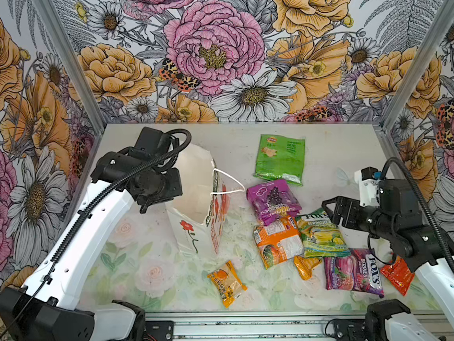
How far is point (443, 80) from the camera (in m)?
0.96
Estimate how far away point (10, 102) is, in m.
0.76
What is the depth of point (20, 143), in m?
0.80
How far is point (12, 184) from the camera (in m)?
0.77
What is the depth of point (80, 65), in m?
1.04
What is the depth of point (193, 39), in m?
0.98
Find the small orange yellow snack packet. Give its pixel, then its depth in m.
(225, 280), 0.827 m
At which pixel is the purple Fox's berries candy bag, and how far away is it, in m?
(359, 270), 0.830 m
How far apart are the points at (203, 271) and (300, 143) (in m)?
0.59
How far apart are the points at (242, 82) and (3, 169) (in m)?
0.77
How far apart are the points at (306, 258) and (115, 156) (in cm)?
62.0
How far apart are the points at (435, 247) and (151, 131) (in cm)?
53.9
